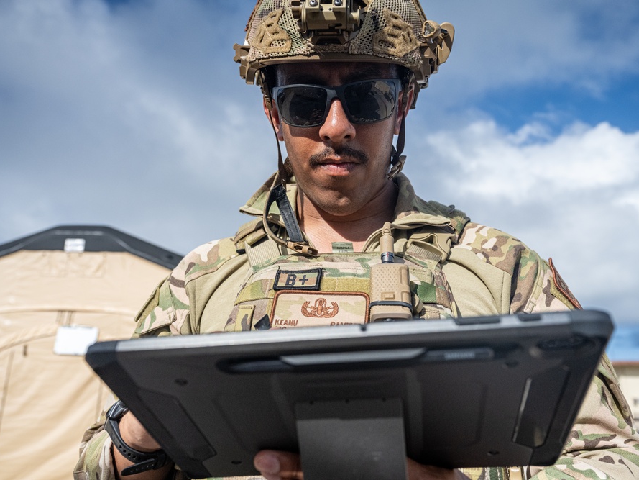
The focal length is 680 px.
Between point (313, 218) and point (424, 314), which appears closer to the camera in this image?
point (424, 314)

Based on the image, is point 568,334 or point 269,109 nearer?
point 568,334

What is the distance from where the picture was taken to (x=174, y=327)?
8.18 ft

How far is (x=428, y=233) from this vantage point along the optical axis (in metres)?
2.51

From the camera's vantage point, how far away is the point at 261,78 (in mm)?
2911

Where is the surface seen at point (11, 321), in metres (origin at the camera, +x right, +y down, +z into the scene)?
(-3.56, 0.94, 7.86)

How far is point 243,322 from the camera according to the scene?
222cm

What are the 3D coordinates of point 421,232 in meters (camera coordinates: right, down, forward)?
(0.38, -0.03, 2.53)

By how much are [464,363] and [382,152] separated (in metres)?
1.53

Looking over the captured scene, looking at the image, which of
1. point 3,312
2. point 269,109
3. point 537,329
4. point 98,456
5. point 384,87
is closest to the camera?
point 537,329

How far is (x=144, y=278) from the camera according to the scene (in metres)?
8.12

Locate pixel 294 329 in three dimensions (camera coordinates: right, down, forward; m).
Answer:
(-0.04, 0.15, 1.14)

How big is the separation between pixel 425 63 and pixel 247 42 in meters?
0.79

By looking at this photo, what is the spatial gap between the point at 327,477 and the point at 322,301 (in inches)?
36.3

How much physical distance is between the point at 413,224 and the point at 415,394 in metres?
1.33

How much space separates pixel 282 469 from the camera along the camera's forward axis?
1.40 metres

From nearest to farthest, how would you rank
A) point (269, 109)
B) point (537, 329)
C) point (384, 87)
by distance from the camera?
point (537, 329) < point (384, 87) < point (269, 109)

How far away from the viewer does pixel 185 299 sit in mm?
2563

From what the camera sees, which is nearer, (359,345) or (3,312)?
(359,345)

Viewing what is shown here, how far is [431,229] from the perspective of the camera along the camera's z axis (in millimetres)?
2546

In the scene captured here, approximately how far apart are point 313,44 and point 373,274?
927 millimetres

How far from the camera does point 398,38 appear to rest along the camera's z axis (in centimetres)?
262

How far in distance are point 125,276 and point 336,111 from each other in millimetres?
6238
